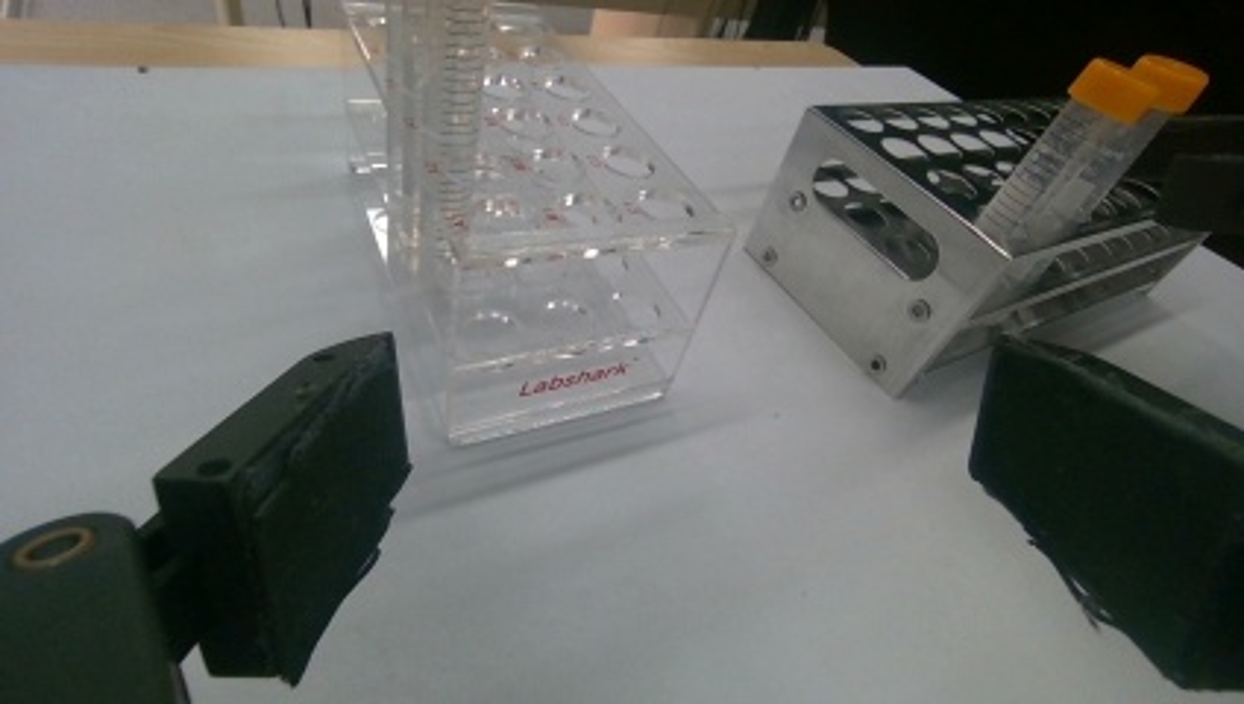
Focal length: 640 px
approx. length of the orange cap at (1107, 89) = 2.1 cm
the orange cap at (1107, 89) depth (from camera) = 18.5 cm
